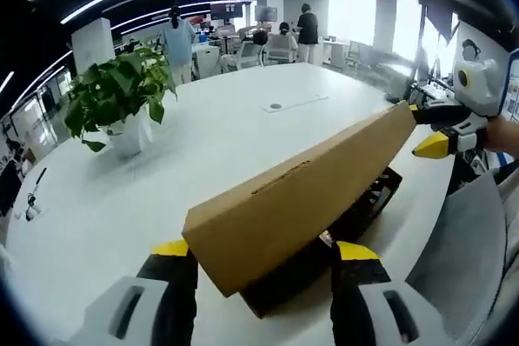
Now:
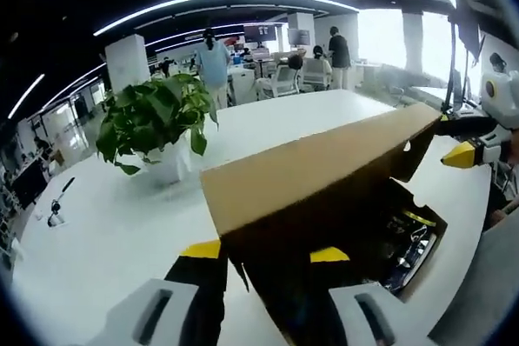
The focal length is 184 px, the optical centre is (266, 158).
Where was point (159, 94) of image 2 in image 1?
[121, 68]
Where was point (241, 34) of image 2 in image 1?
[207, 12]
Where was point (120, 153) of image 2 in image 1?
[86, 130]
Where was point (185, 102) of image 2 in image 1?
[145, 75]
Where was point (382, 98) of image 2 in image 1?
[348, 73]
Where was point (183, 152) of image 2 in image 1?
[144, 123]
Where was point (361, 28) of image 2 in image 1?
[332, 7]
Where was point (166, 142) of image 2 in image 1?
[127, 113]
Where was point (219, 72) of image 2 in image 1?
[184, 50]
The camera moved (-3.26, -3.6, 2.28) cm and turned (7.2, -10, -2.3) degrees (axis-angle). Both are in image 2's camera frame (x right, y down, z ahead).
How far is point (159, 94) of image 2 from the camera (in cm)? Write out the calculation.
Same point in image 1: (121, 68)
Lens distortion: too large to triangulate
Depth ≈ 32.3 cm
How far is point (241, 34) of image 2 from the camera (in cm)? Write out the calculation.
Same point in image 1: (207, 12)
Lens distortion: too large to triangulate
Depth ≈ 531.7 cm
